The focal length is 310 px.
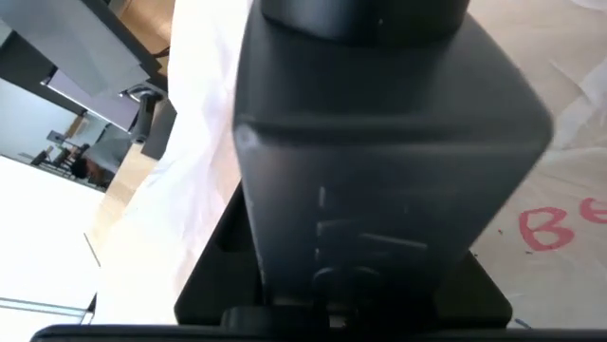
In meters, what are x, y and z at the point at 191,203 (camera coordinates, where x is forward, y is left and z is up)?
(0.149, 0.054, -0.016)

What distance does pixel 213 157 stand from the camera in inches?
6.23

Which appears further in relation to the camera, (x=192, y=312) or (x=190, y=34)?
(x=190, y=34)

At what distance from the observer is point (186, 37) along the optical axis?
156mm

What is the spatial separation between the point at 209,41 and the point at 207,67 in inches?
0.51

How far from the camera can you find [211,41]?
157mm

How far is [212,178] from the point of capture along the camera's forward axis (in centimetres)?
15.6

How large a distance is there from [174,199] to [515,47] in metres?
0.210

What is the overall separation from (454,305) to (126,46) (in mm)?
344

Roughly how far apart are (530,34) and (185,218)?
0.215 meters

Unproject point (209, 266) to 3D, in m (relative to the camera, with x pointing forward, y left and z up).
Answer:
(0.075, 0.023, -0.023)

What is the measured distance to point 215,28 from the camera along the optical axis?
0.156 m

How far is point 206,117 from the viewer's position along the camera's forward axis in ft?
0.525

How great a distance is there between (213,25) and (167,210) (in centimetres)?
9.4

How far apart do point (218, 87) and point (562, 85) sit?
0.590 ft

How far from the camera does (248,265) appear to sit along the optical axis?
7.5 centimetres

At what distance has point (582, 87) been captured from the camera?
0.506ft

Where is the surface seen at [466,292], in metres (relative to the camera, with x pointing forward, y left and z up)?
(0.071, -0.037, -0.028)

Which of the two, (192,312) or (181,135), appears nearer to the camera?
(192,312)

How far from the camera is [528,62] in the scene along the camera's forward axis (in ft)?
0.581
